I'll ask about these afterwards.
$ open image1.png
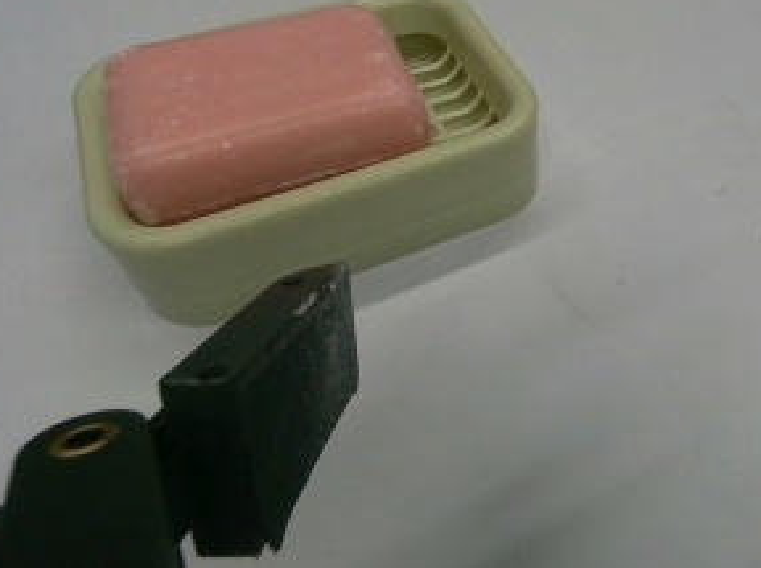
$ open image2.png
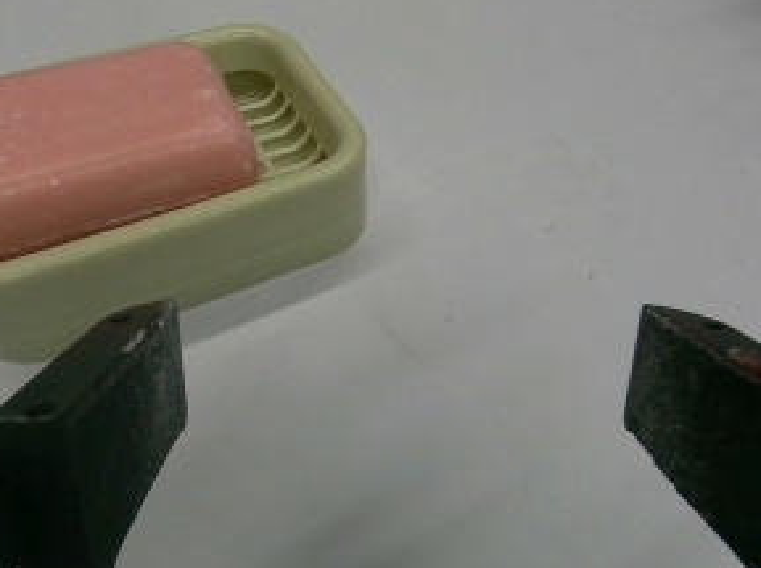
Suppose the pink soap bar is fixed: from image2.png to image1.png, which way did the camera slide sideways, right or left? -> left
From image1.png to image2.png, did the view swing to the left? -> no
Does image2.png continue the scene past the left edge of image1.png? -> no
